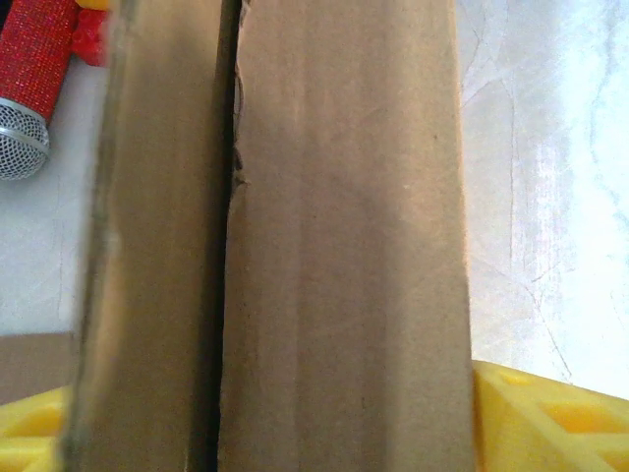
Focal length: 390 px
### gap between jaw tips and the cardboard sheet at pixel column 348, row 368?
2.3 cm

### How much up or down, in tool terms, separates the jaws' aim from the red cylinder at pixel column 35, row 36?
up: 8.1 cm

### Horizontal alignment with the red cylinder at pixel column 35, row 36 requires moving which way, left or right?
left

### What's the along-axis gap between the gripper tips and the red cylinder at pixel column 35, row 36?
21.9 cm

